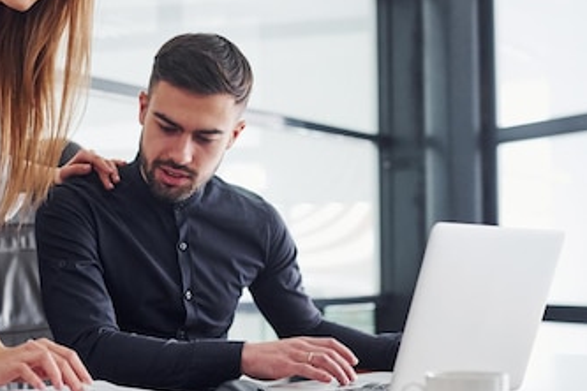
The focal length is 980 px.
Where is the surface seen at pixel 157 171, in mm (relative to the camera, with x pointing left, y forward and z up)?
(267, 1907, 47)

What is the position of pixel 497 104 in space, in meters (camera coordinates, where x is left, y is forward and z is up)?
(-0.92, 4.45, 0.41)

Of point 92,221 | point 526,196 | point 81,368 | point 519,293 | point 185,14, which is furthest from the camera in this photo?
point 526,196

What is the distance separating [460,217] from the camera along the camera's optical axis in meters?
4.42

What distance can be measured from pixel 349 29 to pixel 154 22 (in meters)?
1.37

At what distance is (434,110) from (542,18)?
611 millimetres

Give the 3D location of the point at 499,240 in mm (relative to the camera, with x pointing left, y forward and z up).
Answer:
(-283, 1365, -62)

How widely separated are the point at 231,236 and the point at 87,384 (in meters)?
0.92

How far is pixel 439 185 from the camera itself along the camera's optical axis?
451cm

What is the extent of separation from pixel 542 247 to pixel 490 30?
10.5ft

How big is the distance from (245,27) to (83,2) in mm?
2362

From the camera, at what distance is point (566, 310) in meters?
4.13

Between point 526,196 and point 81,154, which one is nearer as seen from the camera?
point 81,154

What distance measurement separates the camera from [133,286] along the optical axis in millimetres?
1860

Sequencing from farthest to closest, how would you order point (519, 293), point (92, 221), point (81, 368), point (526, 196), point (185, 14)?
point (526, 196) → point (185, 14) → point (92, 221) → point (519, 293) → point (81, 368)

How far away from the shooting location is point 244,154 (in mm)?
3929

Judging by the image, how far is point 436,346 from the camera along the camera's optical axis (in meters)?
1.28

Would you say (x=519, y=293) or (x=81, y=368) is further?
(x=519, y=293)

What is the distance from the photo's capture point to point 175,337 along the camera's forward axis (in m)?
1.90

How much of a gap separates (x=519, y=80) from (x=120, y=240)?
292 centimetres

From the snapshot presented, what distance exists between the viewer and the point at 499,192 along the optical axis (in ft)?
14.6

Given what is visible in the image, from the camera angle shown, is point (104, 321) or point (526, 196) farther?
point (526, 196)

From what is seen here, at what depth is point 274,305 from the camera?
2.16 metres
